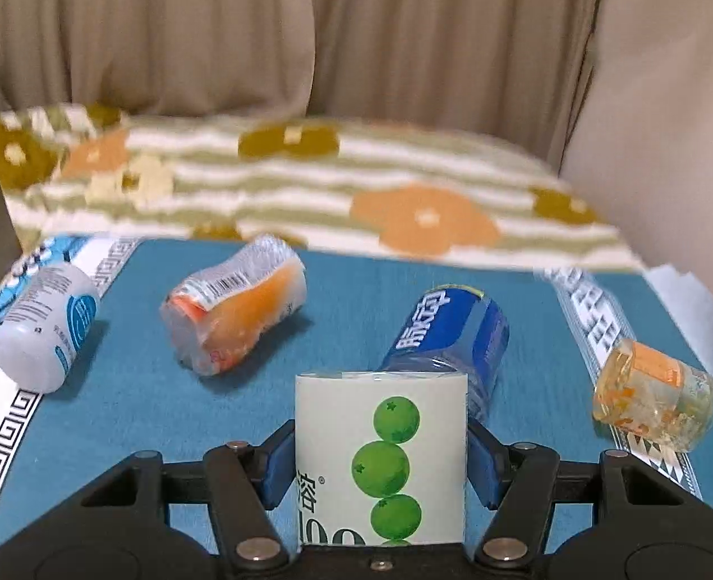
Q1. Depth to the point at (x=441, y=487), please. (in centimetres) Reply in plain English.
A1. It's 10.9 centimetres away.

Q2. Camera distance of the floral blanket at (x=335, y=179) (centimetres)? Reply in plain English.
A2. Close to 87.2 centimetres.

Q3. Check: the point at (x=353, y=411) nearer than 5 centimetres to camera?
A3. no

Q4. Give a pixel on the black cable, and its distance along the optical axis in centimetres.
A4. I don't see a black cable.

